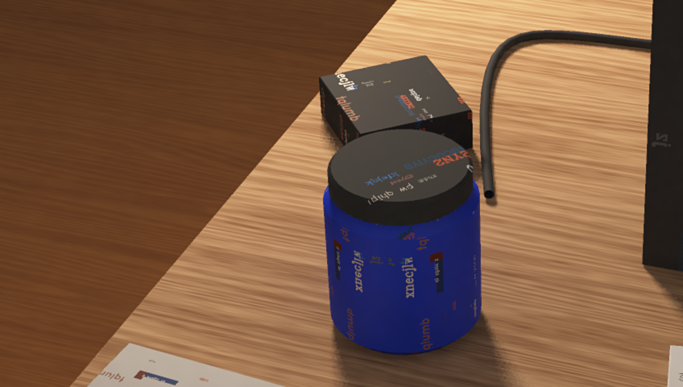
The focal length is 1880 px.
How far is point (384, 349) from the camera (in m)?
1.01
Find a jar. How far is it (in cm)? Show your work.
Location: (403, 241)
Edges: (399, 129), (404, 354)
Apparent size = sqrt((404 - 399)^2 + (354 - 129)^2) = 225 px
Actual size: about 12.2 cm
Depth = focal length * actual size / apparent size = 1880 * 12.2 / 225 = 101.9 cm
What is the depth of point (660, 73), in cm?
100.6
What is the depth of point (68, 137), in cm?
286.8
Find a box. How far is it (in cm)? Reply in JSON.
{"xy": [395, 101], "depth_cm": 119.2}
